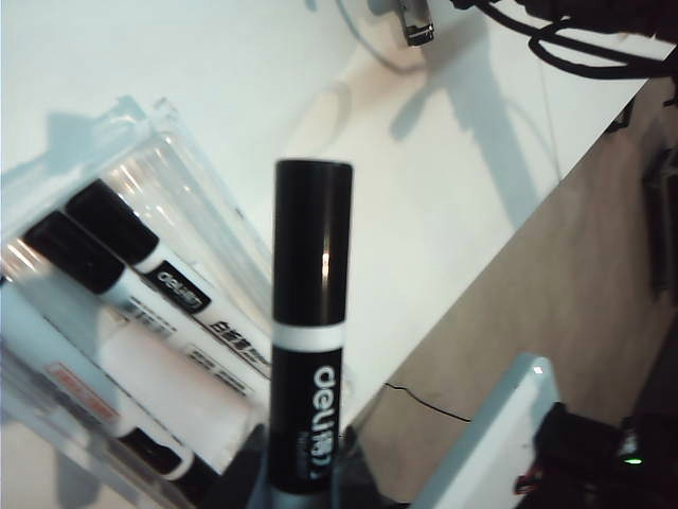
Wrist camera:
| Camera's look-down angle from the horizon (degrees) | 47 |
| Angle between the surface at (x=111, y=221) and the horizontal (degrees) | 5 |
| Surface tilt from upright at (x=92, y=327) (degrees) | 83 |
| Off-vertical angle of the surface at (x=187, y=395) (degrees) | 73 |
